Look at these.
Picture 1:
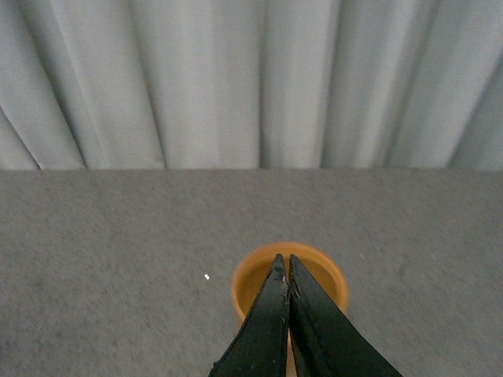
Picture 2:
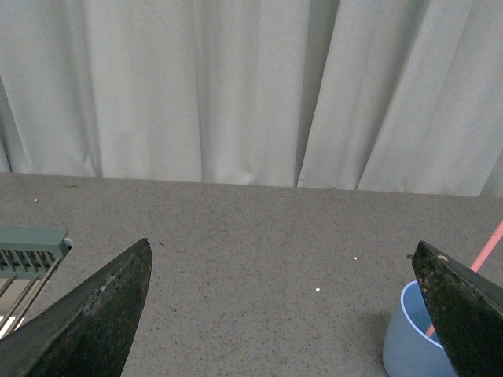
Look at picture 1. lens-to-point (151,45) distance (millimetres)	463
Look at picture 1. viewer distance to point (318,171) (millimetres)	561
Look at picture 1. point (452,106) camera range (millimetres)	518
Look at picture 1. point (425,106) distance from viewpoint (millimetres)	546
